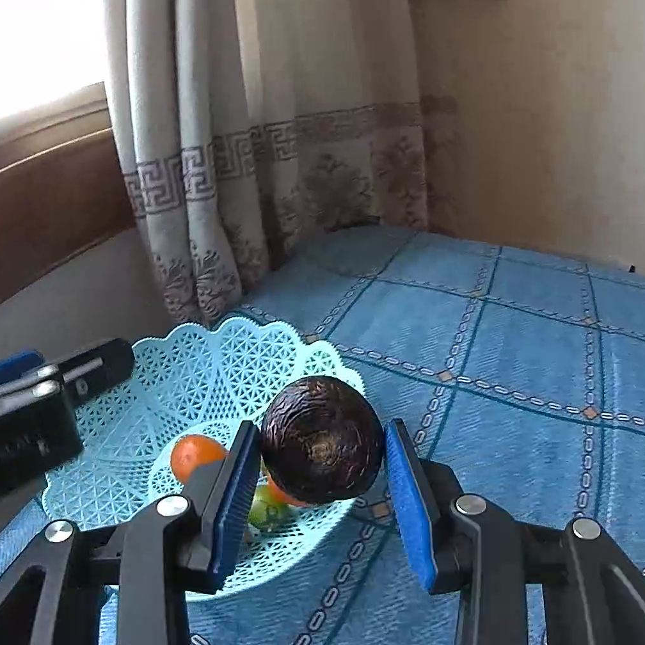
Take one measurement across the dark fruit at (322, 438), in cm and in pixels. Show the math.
True size ~ 3.9 cm
Endpoints: (322, 376), (322, 503)
Apparent size = 503 - 376 = 127 px
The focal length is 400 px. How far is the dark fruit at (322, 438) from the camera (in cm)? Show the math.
Distance = focal length * true size / apparent size = 400 * 3.9 / 127 = 12.3 cm
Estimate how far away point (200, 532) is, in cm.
7.1
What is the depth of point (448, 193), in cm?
106.8
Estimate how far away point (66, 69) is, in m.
0.332
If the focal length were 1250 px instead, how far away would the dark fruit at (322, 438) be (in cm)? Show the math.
Distance = focal length * true size / apparent size = 1250 * 3.9 / 127 = 38.4 cm
